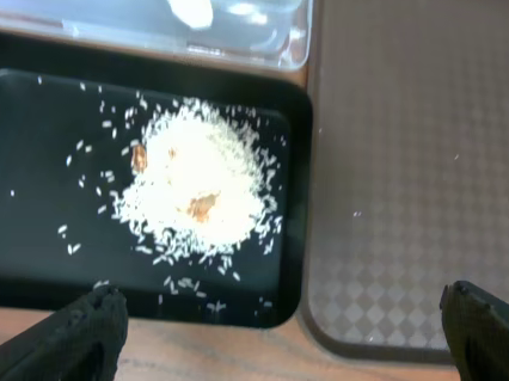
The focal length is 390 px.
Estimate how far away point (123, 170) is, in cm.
30.3
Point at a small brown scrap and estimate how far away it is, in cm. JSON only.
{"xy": [139, 152], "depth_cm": 30.8}
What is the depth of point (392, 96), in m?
0.37
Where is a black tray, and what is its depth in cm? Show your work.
Position in the image: (17, 90)
Endpoints: (93, 283), (112, 52)
Size in the image = √((112 − 93)² + (283 − 52)²) = 232 px
Physical size ≈ 17.4 cm
Distance = focal length × physical size ÷ size in the image = 390 × 17.4 ÷ 232 = 29.2 cm
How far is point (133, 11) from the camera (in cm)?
31.8
